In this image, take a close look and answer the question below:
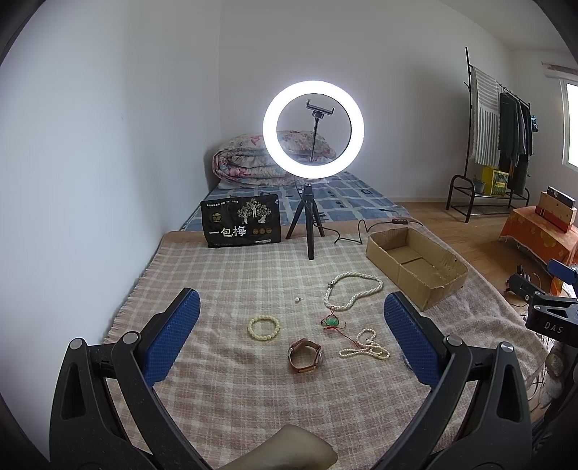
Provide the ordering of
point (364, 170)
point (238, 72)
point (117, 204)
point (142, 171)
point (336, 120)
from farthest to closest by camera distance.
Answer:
point (364, 170), point (336, 120), point (238, 72), point (142, 171), point (117, 204)

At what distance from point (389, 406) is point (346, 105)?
0.619 meters

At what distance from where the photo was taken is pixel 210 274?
1.736ft

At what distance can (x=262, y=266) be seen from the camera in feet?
1.856

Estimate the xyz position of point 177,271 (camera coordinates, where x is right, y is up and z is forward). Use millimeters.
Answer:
(-302, -117, 539)

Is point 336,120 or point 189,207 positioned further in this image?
point 336,120

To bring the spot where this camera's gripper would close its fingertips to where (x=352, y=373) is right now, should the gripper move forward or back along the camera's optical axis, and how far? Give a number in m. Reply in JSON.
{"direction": "forward", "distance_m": 0.157}

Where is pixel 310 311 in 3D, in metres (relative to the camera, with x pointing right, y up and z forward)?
(0.042, -0.167, 0.422)

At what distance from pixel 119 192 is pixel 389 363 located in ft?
2.238

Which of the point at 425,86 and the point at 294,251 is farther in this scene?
the point at 425,86

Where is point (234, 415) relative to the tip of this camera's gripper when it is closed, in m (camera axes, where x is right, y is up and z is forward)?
(-0.078, -0.231, 0.095)

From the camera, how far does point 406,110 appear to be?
62.57 inches

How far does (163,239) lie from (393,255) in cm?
72.8

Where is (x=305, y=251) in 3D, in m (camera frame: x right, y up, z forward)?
(0.045, -0.067, 0.629)

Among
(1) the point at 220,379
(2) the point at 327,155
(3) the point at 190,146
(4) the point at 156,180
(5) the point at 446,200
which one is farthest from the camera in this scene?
(5) the point at 446,200

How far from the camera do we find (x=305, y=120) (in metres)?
1.611

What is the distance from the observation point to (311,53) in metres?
1.351

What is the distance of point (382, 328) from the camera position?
365mm

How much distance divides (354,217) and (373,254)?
1.162ft

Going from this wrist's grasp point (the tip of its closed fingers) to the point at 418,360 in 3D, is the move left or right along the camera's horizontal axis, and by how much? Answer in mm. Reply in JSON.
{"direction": "right", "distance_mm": 52}

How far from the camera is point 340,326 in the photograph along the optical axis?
1.253ft

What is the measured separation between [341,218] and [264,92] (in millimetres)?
1238

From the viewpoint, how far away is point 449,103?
1530 millimetres

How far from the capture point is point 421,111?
5.203ft

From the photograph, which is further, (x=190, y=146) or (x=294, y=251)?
(x=190, y=146)

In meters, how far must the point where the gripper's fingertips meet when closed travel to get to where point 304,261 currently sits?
0.461

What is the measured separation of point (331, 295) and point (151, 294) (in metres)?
0.420
